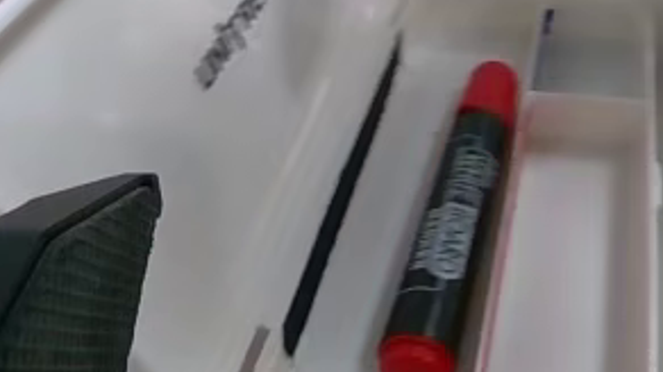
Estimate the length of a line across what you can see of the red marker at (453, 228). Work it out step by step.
True size ~ 1.8 cm
Edge pixels: (421, 220), (489, 239)
Size in pixels = sqrt((489 - 421)**2 + (239 - 220)**2) = 71 px
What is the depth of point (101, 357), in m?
0.083
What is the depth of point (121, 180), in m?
0.101
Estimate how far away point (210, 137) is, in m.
0.218
